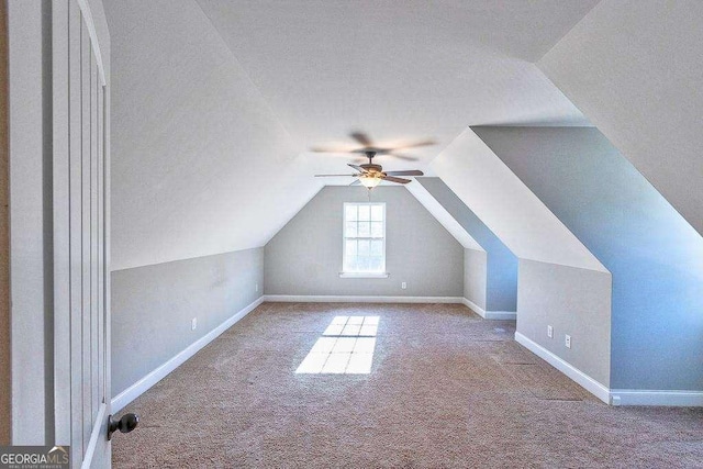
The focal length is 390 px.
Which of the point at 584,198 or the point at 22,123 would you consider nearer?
the point at 22,123

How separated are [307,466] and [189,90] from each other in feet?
7.58

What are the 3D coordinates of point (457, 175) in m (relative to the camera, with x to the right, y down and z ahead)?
(1.21, -0.68, 4.48)

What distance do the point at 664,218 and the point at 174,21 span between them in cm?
381

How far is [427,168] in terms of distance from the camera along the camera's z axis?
524 centimetres

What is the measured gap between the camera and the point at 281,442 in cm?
265

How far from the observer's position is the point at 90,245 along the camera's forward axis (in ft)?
2.64

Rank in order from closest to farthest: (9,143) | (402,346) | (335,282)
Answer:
(9,143) < (402,346) < (335,282)

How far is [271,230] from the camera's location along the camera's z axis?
698 cm

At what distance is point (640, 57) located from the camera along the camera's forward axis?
5.29ft

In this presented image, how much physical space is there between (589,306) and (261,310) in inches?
200

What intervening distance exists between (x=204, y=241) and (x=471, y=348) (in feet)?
11.2

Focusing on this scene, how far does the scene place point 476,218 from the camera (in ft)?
20.3

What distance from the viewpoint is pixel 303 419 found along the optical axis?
298 cm

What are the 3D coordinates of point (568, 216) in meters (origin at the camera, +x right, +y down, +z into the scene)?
(1.85, -0.15, 3.34)

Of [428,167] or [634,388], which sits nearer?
[634,388]

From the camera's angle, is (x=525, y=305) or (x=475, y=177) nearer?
(x=475, y=177)

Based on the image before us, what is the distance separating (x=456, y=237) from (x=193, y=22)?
6432 millimetres

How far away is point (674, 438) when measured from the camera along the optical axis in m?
2.73

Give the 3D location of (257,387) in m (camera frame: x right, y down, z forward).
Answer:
(-0.86, 1.39, 3.57)

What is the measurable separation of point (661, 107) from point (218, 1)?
6.50 ft

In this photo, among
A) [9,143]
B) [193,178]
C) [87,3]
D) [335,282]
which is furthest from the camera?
[335,282]

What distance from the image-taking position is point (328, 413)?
307cm
